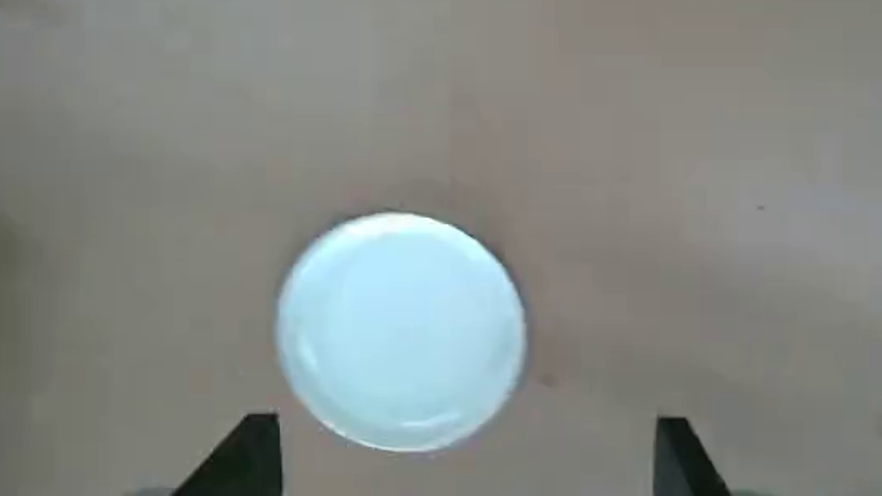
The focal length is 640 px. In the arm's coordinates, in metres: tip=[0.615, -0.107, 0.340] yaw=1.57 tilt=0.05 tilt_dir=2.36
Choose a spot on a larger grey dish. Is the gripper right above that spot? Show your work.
Larger grey dish: pixel (401, 331)
Where the gripper would land: (485, 249)
Gap right in the image ≈ -0.065 m
Gap up in the image ≈ -0.064 m
Image right, in the arm's axes = (cos(yaw), sin(yaw)) = (cos(1.57), sin(1.57)) = (0.001, 1.000)
Image up, in the arm's axes = (-sin(yaw), cos(yaw)) = (-1.000, 0.001)
Move = gap right · image right + gap up · image up = -0.065 · (0.001, 1.000) + (-0.064) · (-1.000, 0.001) = (0.064, -0.065) m
Target = tip + move = (0.615, -0.107) + (0.064, -0.065) = (0.679, -0.172) m
Length of the move = √(0.064² + (-0.065)²) = 0.091 m
Lined up (within 0.02 m)? 0.091 ≥ 0.02, so no
